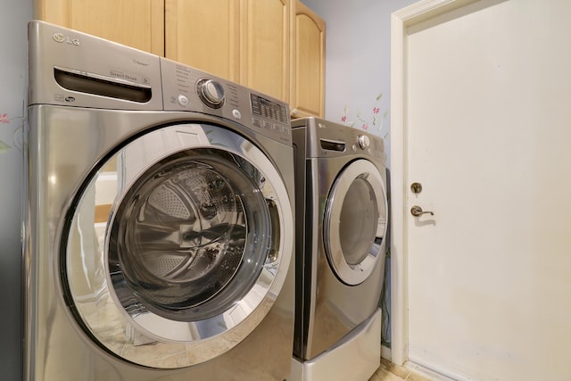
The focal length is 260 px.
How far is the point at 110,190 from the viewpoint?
0.46m

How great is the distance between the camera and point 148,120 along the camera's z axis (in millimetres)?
518

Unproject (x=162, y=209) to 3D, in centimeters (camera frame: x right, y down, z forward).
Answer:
(-31, 5, 66)

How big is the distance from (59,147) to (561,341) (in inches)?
70.2

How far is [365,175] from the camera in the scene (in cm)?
111

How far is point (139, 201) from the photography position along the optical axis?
59 cm

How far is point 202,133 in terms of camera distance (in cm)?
58

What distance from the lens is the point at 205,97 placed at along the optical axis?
60 cm

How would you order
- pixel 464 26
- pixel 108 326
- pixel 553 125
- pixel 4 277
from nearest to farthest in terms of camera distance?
pixel 108 326 → pixel 4 277 → pixel 553 125 → pixel 464 26

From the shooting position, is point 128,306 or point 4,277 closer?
point 128,306

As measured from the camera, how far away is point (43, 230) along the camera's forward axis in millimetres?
423

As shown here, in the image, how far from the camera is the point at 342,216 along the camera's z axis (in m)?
1.04

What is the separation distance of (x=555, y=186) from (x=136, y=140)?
1.52 metres

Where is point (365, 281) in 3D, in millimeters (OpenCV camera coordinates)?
(347, 395, 1127)

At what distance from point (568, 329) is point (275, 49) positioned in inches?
69.3

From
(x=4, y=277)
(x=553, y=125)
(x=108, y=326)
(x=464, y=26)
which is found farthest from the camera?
(x=464, y=26)

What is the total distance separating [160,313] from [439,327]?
1393 millimetres

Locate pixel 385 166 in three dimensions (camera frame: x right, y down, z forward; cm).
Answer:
(56, -13, 144)

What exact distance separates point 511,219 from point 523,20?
0.88 metres

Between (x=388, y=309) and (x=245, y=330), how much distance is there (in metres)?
1.07

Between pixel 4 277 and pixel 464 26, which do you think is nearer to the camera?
pixel 4 277

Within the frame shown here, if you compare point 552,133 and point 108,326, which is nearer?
point 108,326

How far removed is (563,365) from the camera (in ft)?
3.51
